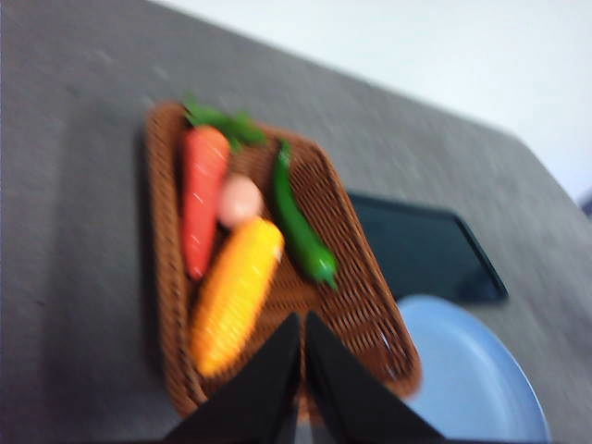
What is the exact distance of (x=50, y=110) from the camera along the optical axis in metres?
0.399

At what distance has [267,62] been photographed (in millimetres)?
692

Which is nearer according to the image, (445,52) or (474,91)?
(445,52)

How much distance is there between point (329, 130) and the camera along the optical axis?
0.641 meters

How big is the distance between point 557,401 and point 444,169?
1.321ft

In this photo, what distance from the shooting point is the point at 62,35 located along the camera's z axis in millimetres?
479

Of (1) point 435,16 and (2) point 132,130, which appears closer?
(2) point 132,130

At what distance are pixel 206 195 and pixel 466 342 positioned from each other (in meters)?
0.324

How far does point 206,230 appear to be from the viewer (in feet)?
1.142

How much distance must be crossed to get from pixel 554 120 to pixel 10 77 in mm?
1134

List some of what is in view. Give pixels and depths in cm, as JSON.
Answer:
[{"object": "long green pepper", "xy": [302, 231], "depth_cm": 40.1}, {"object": "carrot", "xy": [201, 208], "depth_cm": 35.1}, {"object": "orange-yellow ribbed corn cob", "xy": [236, 294], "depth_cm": 30.2}, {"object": "basket", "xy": [361, 314], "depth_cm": 36.9}]

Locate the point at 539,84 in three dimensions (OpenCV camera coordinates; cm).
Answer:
(54.1, -31.6, 96.5)

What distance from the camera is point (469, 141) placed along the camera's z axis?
0.911 metres

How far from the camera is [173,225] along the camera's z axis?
302mm

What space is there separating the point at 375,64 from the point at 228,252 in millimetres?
647

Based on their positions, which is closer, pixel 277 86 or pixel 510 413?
pixel 510 413

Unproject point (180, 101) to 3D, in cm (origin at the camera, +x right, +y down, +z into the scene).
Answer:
(-14.7, -14.6, 50.6)

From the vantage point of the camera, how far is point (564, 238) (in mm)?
818
